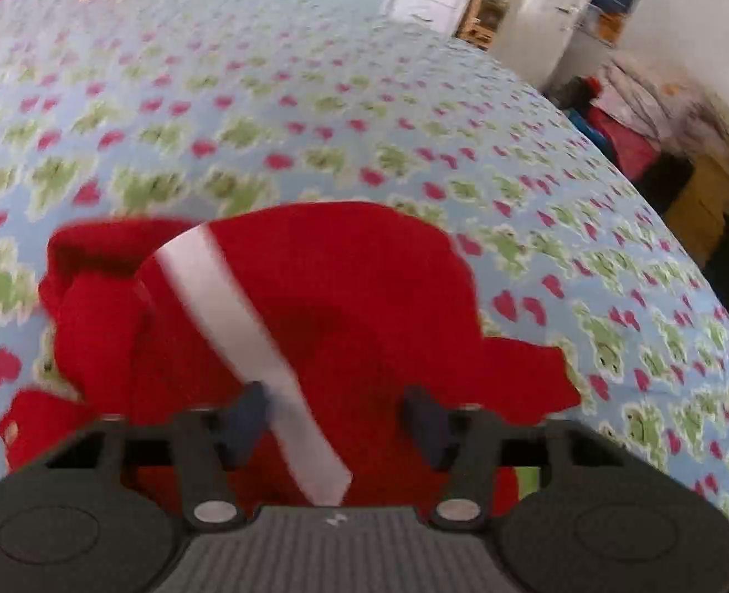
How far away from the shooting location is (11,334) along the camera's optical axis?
19.6 cm

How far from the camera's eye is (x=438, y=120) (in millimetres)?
647

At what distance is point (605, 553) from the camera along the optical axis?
4.7cm

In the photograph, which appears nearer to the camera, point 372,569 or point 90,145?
point 372,569

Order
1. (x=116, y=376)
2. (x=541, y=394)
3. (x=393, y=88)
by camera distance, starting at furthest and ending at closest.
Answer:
1. (x=393, y=88)
2. (x=541, y=394)
3. (x=116, y=376)

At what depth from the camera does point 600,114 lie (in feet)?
4.810

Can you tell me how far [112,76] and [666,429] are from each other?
82.6 cm

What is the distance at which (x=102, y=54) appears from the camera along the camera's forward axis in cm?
49.2

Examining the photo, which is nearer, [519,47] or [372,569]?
[372,569]

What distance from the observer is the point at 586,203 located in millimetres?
642

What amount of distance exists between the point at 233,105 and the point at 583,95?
5.560ft

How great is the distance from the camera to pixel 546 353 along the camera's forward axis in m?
0.332

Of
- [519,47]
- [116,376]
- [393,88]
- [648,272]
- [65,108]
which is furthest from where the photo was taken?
[519,47]

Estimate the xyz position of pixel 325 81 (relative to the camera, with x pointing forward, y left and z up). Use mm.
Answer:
(618, 60, 356)

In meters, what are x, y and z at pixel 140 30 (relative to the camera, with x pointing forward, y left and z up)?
(0.600, 0.433, 0.528)

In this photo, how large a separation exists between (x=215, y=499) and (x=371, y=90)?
2.322 ft

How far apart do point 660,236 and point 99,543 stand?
37.20 inches

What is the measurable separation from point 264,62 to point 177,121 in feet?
0.932

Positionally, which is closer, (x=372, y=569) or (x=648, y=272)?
(x=372, y=569)

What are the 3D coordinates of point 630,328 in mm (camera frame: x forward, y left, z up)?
(428, -327, -40)

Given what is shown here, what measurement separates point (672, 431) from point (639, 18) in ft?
8.407

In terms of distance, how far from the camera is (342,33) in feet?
2.924

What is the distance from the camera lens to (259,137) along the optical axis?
1.416 ft
